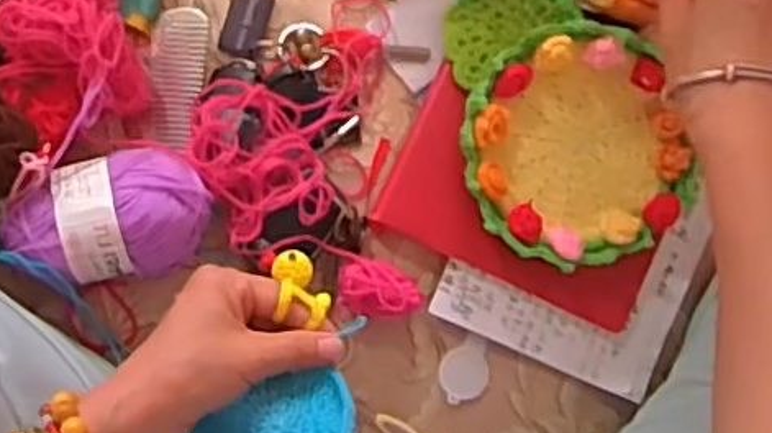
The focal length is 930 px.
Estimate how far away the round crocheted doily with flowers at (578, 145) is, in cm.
56.1
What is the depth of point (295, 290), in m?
0.48
